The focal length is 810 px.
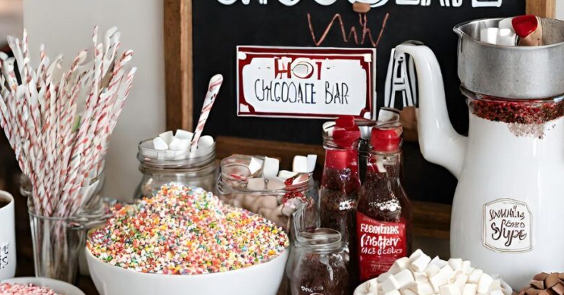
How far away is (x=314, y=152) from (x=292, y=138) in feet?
0.14

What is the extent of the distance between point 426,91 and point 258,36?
0.31 m

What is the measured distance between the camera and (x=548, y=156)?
1.05 meters

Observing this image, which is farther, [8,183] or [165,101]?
[8,183]

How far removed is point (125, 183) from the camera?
1506 mm

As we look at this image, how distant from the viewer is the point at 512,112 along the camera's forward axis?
104cm

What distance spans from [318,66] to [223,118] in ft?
0.65

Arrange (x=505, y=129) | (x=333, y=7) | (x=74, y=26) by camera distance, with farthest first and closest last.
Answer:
1. (x=74, y=26)
2. (x=333, y=7)
3. (x=505, y=129)

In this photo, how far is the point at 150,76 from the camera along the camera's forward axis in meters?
1.43

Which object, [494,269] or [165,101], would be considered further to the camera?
[165,101]

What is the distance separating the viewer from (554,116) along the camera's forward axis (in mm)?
1042

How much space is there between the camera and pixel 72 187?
1.29 m

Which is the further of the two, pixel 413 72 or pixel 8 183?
pixel 8 183

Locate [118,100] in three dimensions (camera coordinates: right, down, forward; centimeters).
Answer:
(-26, -7, 129)

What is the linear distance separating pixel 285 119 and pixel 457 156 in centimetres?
30

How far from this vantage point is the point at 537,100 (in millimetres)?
1016

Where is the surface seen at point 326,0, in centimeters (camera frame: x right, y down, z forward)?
(7, -22, 125)

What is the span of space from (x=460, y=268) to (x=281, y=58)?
1.50 ft

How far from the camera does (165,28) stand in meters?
1.38

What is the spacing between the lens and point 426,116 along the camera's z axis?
3.73ft

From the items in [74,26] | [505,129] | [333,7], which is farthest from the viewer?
[74,26]

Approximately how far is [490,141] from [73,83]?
0.67 meters

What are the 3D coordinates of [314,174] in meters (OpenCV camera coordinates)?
(0.05, 0.04, 1.30)
